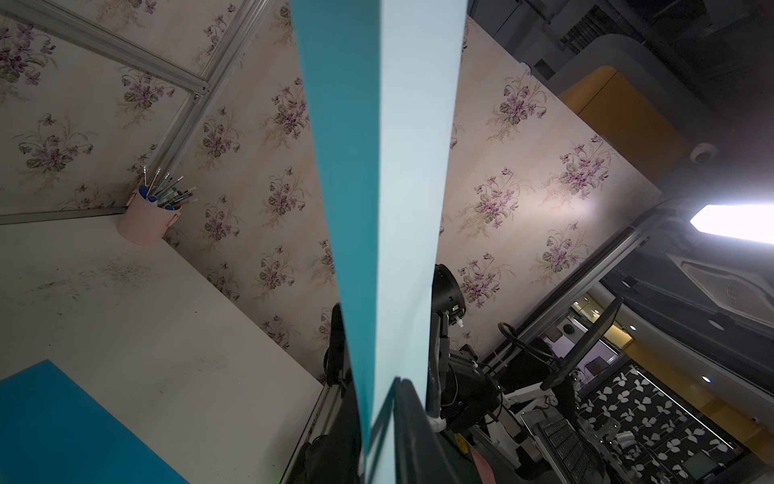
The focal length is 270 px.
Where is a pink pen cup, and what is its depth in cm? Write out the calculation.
Location: (146, 220)
Edge pixels: (138, 244), (155, 204)
Apparent size = sqrt((155 - 138)^2 + (244 - 204)^2) = 43 px
Actual size: about 11.5 cm
Depth = focal length * actual size / apparent size = 270 * 11.5 / 43 = 72.2 cm
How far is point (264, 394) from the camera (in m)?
0.636
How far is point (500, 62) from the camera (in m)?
0.656
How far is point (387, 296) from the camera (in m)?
0.071
